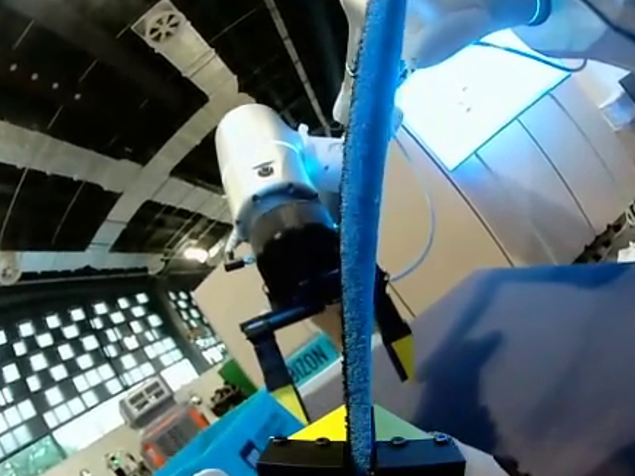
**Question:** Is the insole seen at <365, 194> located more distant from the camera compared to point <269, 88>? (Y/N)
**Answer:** N

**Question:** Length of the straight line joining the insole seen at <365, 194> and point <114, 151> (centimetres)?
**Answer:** 619.3

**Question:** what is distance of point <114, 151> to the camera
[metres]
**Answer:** 4.657

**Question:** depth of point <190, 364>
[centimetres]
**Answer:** 749.0

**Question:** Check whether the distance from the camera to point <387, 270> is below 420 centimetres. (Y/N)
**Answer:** Y

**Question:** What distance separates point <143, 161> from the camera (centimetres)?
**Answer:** 535.1

